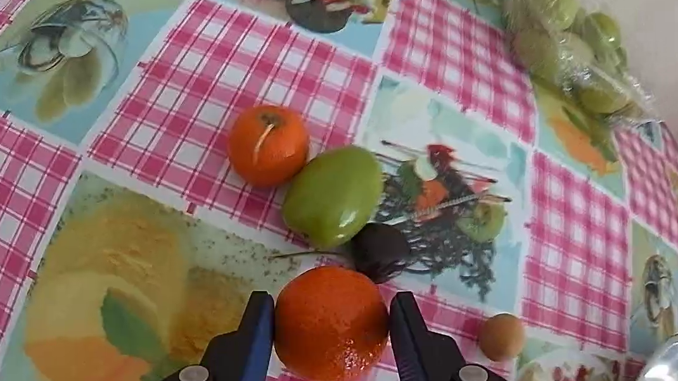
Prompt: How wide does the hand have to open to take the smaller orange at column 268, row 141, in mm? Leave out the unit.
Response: 35

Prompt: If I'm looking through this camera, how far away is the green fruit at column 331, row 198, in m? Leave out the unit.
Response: 0.16

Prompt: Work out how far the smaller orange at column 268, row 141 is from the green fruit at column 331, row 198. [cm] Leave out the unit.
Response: 4

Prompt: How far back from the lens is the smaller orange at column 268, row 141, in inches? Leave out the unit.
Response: 6

